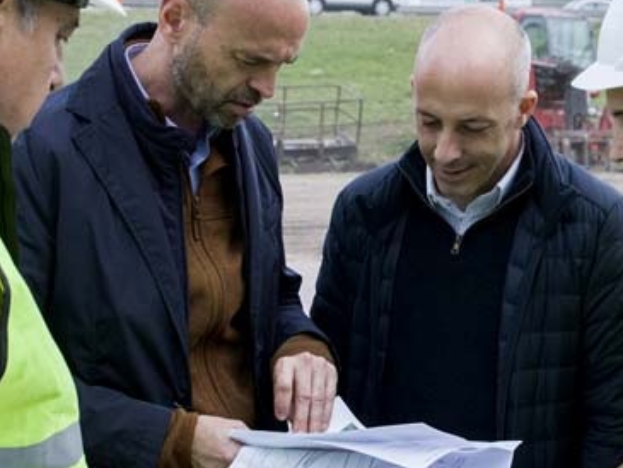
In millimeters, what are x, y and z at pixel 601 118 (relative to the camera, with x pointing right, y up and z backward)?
(3627, 1442, -15820)

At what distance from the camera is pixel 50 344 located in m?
1.54

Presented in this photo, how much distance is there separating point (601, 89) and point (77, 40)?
21273 mm

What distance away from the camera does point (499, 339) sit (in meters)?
2.65

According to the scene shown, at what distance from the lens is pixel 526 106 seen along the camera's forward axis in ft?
9.03

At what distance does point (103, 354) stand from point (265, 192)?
568mm

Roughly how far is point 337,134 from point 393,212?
1469 centimetres

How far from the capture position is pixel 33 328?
1.49m

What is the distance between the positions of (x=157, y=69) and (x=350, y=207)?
0.55 metres

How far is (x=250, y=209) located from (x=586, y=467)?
2.91 feet

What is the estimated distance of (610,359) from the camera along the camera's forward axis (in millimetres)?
2624

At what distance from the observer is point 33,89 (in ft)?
5.40

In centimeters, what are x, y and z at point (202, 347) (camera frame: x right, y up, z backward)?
(-22, -23, -264)

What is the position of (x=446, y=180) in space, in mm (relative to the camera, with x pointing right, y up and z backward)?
(289, 115, -2731)

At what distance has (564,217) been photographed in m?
2.65

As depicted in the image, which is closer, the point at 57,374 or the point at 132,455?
the point at 57,374

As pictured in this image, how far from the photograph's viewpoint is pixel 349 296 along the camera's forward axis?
293cm

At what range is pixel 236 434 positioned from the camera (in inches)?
91.2

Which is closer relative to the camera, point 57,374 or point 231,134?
point 57,374

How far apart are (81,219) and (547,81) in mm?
14516
